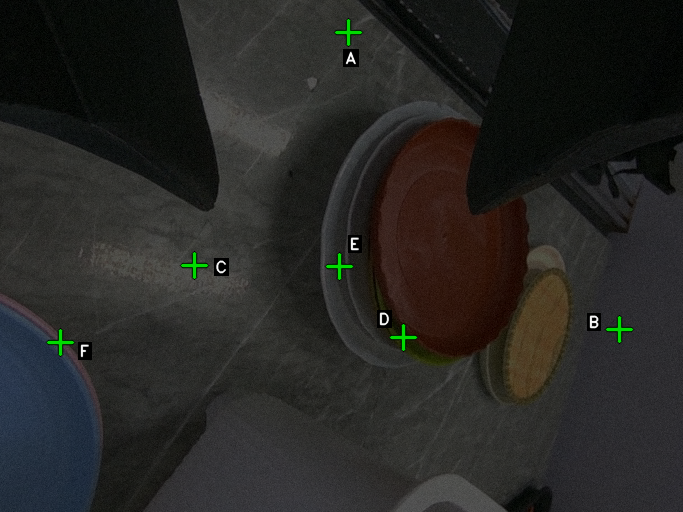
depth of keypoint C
That's 10.5 inches.
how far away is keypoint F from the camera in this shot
Estimated at 7.8 inches.
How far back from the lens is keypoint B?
Roughly 29.3 inches from the viewpoint.
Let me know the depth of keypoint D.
It's about 12.2 inches away.
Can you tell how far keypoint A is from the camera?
Depth: 12.4 inches.
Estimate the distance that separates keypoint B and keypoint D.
~24.2 inches
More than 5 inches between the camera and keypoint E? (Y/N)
Y
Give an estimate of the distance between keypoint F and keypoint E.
Straight line: 6.4 inches.
